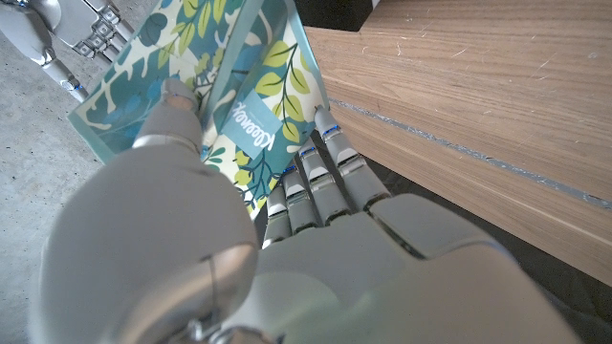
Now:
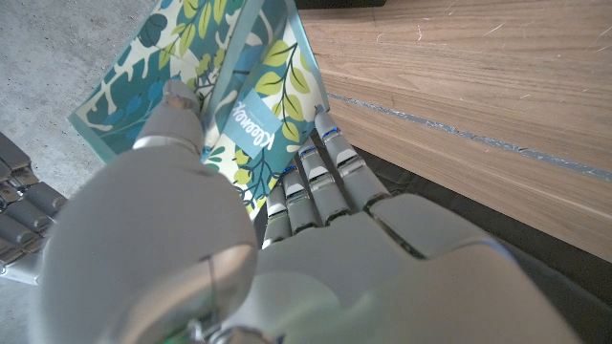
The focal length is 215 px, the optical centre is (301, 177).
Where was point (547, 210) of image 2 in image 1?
[513, 214]
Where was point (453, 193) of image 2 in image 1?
[434, 195]
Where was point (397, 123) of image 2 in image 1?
[383, 127]
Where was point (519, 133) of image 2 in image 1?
[485, 143]
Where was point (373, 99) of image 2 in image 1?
[361, 104]
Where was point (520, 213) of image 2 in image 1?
[491, 216]
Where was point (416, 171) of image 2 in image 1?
[401, 173]
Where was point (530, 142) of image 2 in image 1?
[494, 152]
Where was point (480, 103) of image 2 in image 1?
[452, 115]
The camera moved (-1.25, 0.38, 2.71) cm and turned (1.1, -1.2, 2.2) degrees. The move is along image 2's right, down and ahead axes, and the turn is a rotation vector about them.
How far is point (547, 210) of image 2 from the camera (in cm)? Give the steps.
Same point in image 1: (513, 214)
Lens distortion: small
Corrected for the turn = (513, 214) rotated by (-1.1, 1.2, -2.2) degrees = (524, 211)
Disparity in x = 524 - 547 = -23 px
Pixels from centre = 524 - 301 = 223 px
Depth = (focal length × move right - pixels from centre × move ahead) / disparity = (215 × (-1.25) - 223 × 2.71) / (-23) = (-268.75 - 604.33) / (-23) = -873.08 / (-23) = 38.0 cm
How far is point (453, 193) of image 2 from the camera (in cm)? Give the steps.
Same point in image 1: (434, 195)
Lens distortion: small
Corrected for the turn = (434, 195) rotated by (-1.1, 1.2, -2.2) degrees = (441, 194)
Disparity in x = 441 - 453 = -12 px
Pixels from centre = 441 - 301 = 140 px
Depth = (focal length × move right - pixels from centre × move ahead) / disparity = (215 × (-1.25) - 140 × 2.71) / (-12) = (-268.75 - 379.4) / (-12) = -648.15 / (-12) = 54.0 cm
